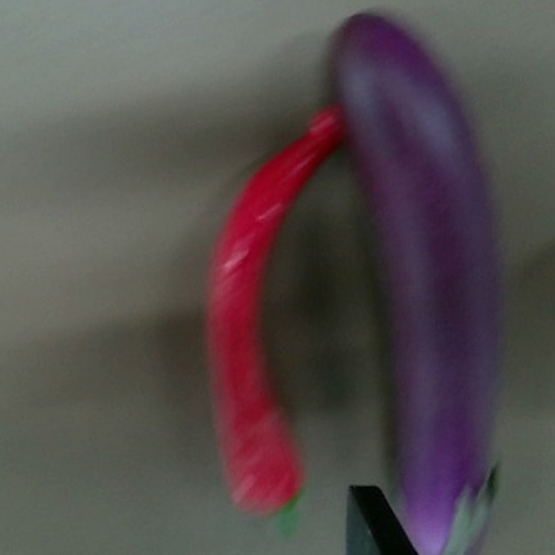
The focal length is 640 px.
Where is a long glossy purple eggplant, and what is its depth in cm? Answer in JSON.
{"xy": [419, 171], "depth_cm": 20.9}
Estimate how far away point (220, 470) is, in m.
0.276
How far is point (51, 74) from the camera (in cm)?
22.1
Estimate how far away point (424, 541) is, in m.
0.257
